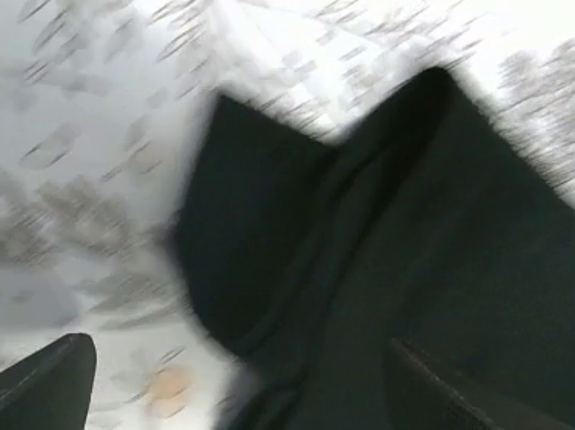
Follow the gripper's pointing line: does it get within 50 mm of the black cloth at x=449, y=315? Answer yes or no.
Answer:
no
